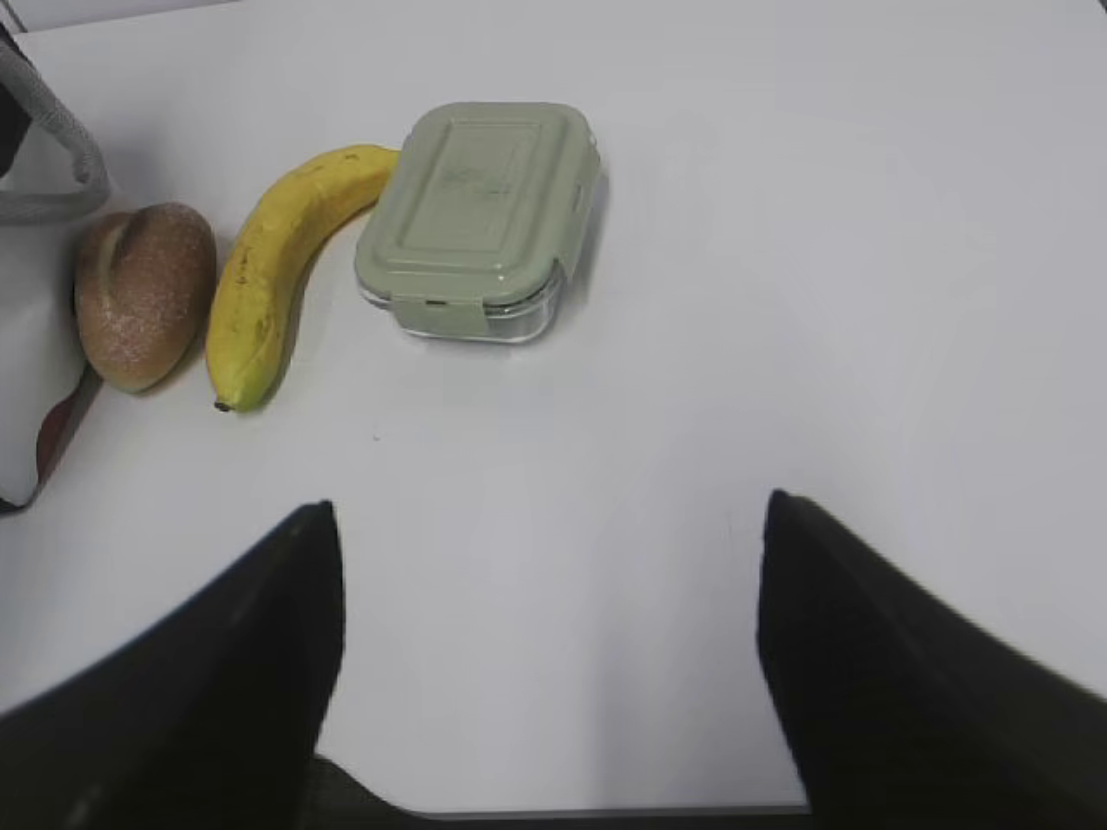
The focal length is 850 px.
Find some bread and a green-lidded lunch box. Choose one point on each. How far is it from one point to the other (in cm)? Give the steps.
Bread: at (144, 286), depth ≈ 43.2 cm
Green-lidded lunch box: at (474, 232), depth ≈ 40.9 cm
Difference in the image plane ≈ 17.0 cm
Depth difference = 43.2 - 40.9 = 2.3 cm
Straight-line distance = sqrt(difference in the image plane^2 + depth difference^2) = sqrt(17.0^2 + 2.3^2) = 17.2 cm
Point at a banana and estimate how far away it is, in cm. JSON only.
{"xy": [317, 197], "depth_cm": 48.7}
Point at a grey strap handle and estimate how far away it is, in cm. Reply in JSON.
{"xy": [21, 208], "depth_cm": 39.7}
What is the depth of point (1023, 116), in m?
0.483
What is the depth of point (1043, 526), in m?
0.346
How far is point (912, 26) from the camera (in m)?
0.545
